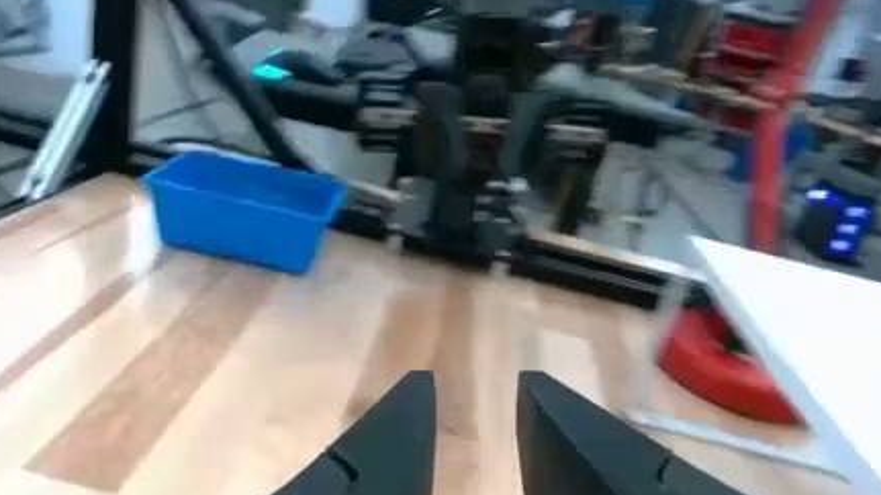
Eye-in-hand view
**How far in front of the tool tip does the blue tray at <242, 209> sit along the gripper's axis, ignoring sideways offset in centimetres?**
Approximately 41.7 cm

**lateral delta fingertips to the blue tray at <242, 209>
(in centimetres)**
14.7 cm left

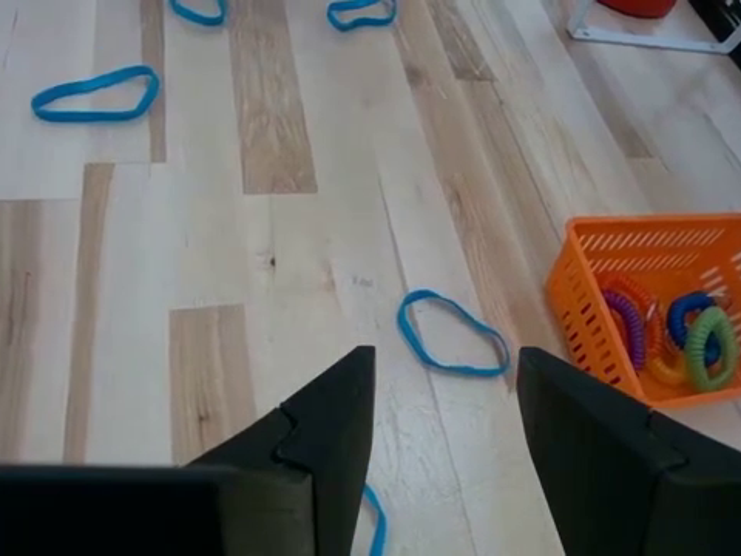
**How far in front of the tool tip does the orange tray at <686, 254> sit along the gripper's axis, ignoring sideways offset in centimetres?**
Approximately 23.3 cm

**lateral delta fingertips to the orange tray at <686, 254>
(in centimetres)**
18.5 cm right

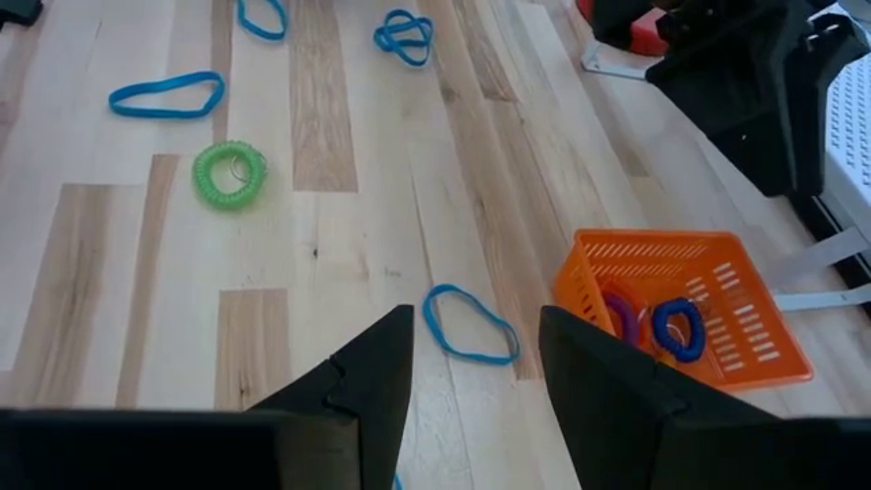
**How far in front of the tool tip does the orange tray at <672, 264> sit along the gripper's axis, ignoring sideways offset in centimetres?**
Approximately 22.7 cm

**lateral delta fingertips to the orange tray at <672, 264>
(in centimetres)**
17.6 cm right

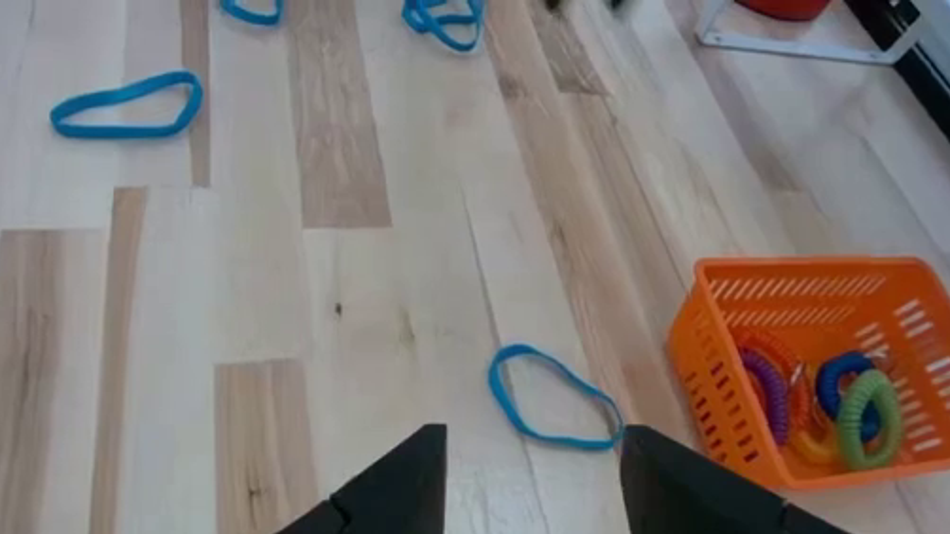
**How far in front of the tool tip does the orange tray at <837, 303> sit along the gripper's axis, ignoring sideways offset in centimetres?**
Approximately 23.4 cm

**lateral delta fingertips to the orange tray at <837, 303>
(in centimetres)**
19.0 cm right

